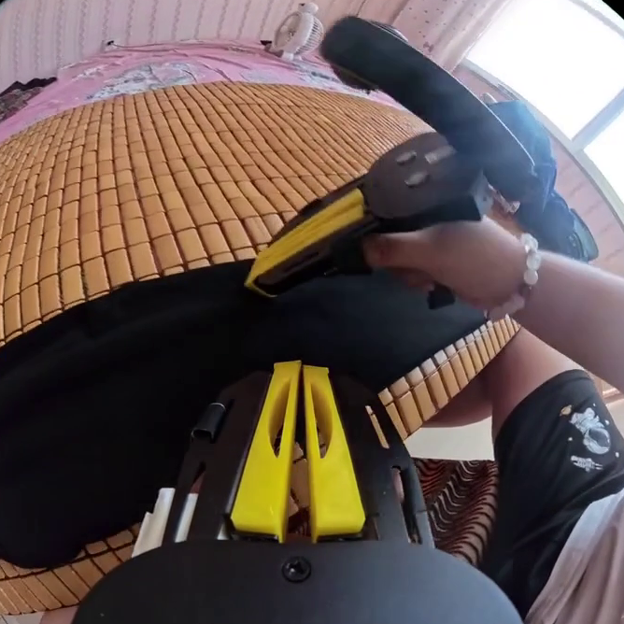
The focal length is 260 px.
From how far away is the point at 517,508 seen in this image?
18.1 cm

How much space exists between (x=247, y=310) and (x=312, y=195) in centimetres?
19.7

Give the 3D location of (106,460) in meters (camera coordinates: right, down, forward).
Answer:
(-0.140, 0.092, 0.123)

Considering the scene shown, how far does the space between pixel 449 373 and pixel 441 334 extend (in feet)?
0.143

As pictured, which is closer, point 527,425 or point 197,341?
point 197,341

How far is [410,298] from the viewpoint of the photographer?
27.6 centimetres

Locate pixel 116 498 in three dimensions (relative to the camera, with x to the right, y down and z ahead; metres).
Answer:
(-0.131, 0.115, 0.113)

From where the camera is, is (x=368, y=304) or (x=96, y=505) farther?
(x=368, y=304)

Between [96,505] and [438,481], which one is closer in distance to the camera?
[96,505]

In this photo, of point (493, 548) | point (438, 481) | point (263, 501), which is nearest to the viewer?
point (263, 501)

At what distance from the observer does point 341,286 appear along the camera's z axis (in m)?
0.248

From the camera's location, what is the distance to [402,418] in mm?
214

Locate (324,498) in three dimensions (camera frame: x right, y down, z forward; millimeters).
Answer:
(4, 49, 58)

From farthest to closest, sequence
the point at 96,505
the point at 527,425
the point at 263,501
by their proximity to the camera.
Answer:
the point at 527,425 > the point at 96,505 > the point at 263,501

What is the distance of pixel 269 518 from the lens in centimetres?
5.1

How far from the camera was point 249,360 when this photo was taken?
0.193 metres

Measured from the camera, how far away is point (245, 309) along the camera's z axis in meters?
0.210

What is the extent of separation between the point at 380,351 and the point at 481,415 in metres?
0.347

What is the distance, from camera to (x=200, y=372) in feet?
0.580

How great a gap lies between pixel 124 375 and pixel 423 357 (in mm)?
265

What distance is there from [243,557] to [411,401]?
21.8 cm

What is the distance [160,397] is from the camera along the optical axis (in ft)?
0.519
